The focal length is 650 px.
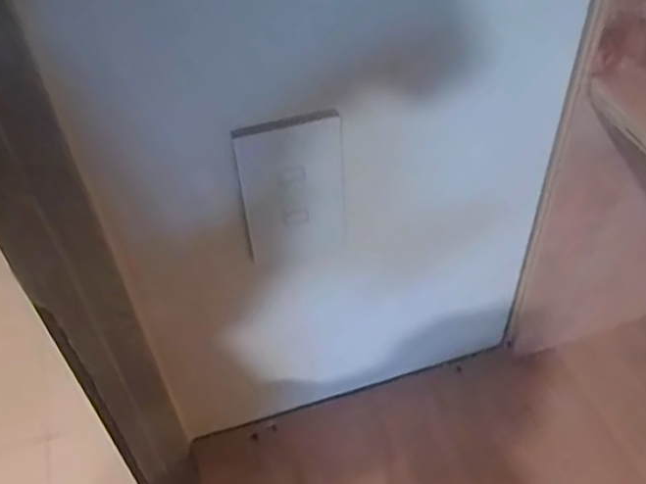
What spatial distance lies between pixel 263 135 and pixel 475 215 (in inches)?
8.74

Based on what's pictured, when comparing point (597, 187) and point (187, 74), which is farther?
point (597, 187)

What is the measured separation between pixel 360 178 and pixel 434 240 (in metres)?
0.117

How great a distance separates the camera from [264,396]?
2.111ft

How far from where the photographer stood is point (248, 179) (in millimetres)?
446

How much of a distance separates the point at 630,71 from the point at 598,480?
1.259 ft

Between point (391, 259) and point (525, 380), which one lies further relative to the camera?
point (525, 380)

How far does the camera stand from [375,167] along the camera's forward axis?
0.474 meters

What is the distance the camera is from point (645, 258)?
2.140ft

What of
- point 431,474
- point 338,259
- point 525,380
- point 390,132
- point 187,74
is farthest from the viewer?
point 525,380

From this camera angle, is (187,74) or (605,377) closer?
(187,74)

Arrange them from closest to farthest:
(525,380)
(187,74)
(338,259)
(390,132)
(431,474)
(187,74)
(390,132)
(338,259)
(431,474)
(525,380)

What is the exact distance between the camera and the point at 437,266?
1.898ft

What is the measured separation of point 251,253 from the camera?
1.649 feet

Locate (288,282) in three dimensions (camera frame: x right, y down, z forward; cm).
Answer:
(-2.8, 3.3, 52.8)

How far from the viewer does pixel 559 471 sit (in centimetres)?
61.9

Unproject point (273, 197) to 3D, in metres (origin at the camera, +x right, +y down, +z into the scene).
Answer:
(-0.035, -0.031, 0.461)

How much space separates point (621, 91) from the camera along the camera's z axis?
1.453 feet

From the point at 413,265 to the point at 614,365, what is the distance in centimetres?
29.2

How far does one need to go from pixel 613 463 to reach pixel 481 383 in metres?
0.145

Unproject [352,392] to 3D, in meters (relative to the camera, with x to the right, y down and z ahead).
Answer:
(0.031, 0.161, 0.699)

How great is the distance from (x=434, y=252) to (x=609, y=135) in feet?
0.550

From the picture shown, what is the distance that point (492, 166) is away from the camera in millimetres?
550
